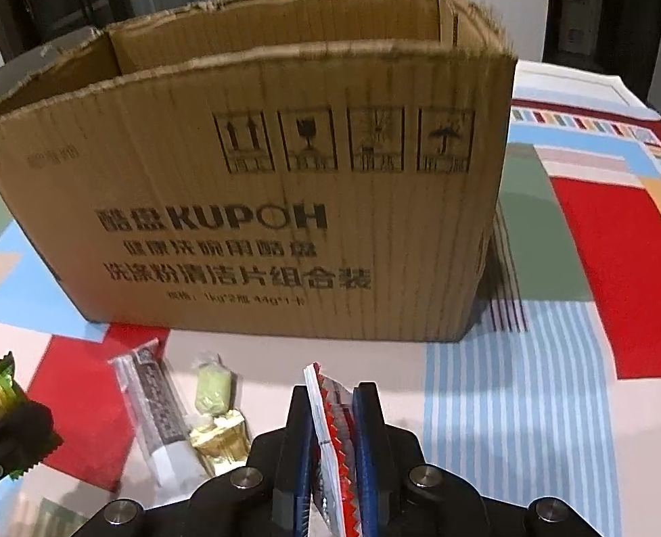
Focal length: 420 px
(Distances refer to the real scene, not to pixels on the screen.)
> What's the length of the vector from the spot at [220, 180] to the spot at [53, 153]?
7.5 cm
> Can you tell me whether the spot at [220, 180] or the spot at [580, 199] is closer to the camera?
the spot at [220, 180]
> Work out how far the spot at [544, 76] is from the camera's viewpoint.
46.8 cm
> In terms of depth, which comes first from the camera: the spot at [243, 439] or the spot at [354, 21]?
the spot at [243, 439]
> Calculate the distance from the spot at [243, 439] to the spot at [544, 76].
55.5 cm
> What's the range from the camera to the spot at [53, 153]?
13.8 cm
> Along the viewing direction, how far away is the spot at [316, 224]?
15.4 cm
